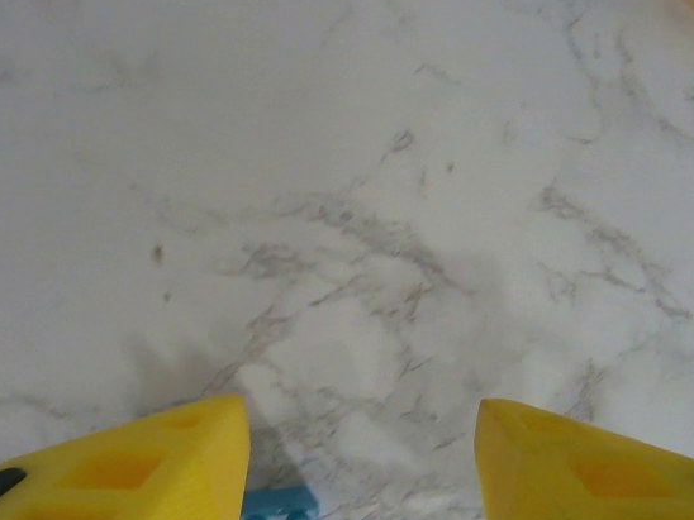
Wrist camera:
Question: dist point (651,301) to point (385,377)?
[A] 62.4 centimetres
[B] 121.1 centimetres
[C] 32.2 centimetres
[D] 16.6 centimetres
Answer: [D] 16.6 centimetres

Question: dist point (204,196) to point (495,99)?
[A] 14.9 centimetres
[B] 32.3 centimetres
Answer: [A] 14.9 centimetres

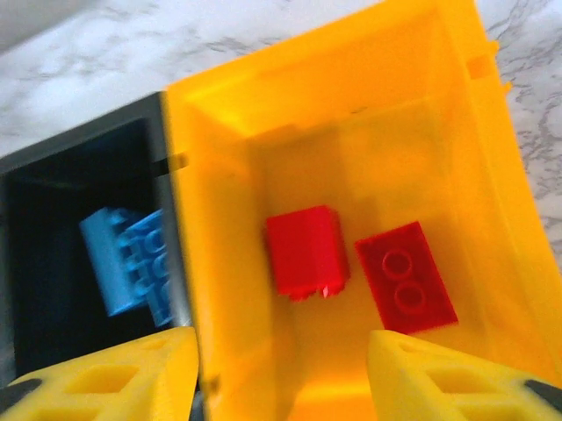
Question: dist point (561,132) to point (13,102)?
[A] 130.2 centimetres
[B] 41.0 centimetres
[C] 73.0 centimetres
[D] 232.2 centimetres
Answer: [B] 41.0 centimetres

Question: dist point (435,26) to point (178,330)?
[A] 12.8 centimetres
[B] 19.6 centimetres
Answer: [A] 12.8 centimetres

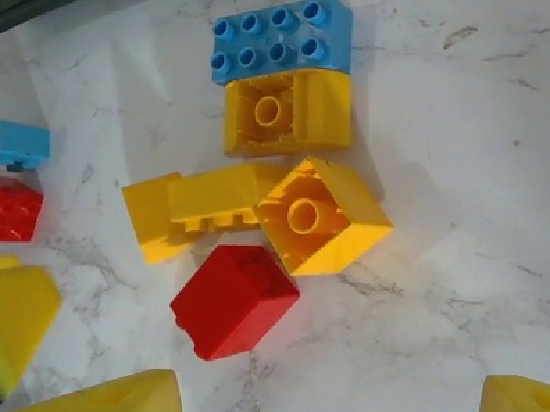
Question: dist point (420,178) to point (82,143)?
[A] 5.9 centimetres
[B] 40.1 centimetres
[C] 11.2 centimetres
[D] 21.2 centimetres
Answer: [D] 21.2 centimetres

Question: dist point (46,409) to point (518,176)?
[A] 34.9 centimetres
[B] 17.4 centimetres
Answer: [B] 17.4 centimetres

